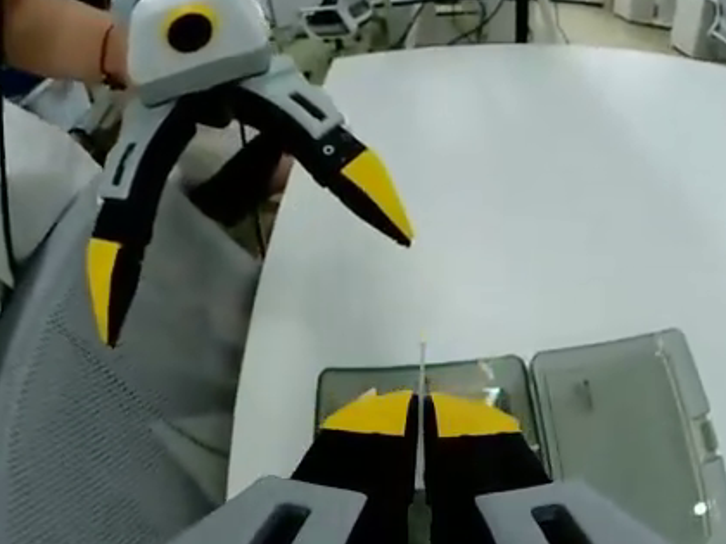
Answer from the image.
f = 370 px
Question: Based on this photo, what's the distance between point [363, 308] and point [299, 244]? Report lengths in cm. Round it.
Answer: 10cm.

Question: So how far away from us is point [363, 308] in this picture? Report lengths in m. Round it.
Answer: 0.28m.

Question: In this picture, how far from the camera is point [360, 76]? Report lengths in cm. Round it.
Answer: 55cm.

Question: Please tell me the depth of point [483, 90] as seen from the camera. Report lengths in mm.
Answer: 458mm.

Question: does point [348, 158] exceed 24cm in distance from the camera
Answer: No.

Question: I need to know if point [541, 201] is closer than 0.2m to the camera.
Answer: No.

